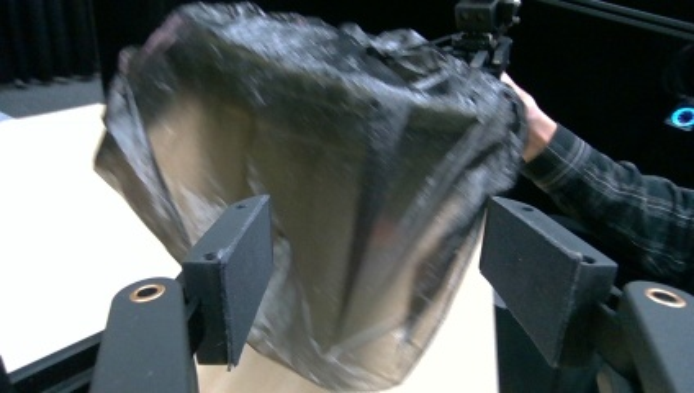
Prompt: Please tell me the depth of point (436, 367) as seen from the camera.
Response: 27.7 cm.

Prompt: I need to know: is point (567, 25) over 50 cm from the camera?
Response: Yep.

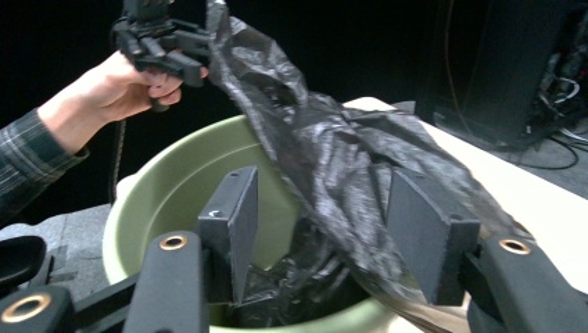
Prompt: Please tell me the depth of point (93, 164) as seen from the camera.
Response: 117.1 cm.

Prompt: I need to know: is point (119, 117) over 30 cm from the camera?
Response: Yep.

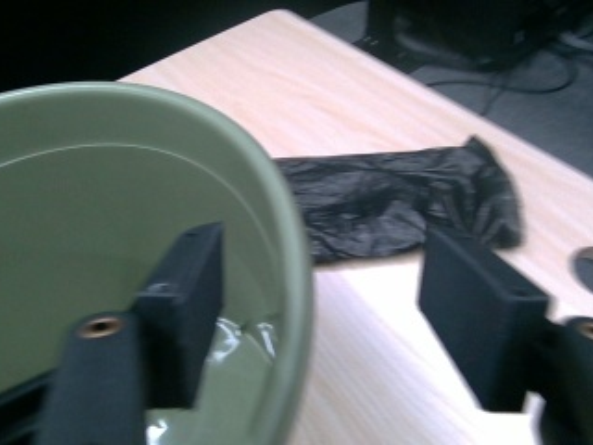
Prompt: Please tell me the depth of point (10, 368) as seen from the camera.
Response: 22.1 cm.

Prompt: I need to know: is point (390, 249) over 24 cm from the camera?
Response: Yep.

